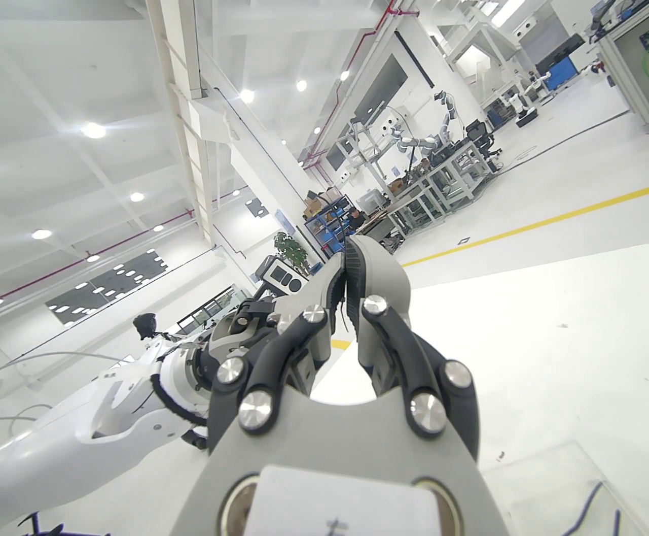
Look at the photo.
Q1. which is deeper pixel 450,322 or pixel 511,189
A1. pixel 511,189

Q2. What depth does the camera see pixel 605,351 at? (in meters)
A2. approximately 0.27 m

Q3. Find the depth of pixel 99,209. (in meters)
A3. approximately 4.11 m

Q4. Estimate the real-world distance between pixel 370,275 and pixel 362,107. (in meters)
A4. approximately 6.56 m

